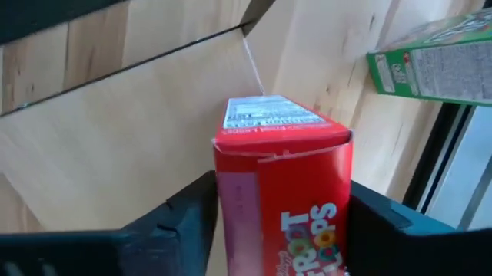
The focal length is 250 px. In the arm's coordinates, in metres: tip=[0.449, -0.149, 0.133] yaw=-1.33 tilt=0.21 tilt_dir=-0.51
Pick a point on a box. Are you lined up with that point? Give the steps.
Box: at (282, 148)
Going straight down, the gripper lands at: (275, 181)
Error right in the image ≈ -0.007 m (measured parallel to the ground, though from here the point appears right of the landing spot)
Error up in the image ≈ 0.022 m
Image right, in the arm's axes = (cos(yaw), sin(yaw)) = (cos(-1.33), sin(-1.33)) = (0.238, -0.971)
Image up, in the arm's axes = (-sin(yaw), cos(yaw)) = (0.971, 0.238)
Move = error right × image right + error up × image up = -0.007 × (0.238, -0.971) + 0.022 × (0.971, 0.238) = (0.020, 0.012) m
Target = tip + move = (0.449, -0.149) + (0.020, 0.012) = (0.469, -0.137) m
Distance to move = √(0.020² + 0.012²) = 0.023 m
Lined up (within 0.02 m)? 0.023 ≥ 0.02, so no
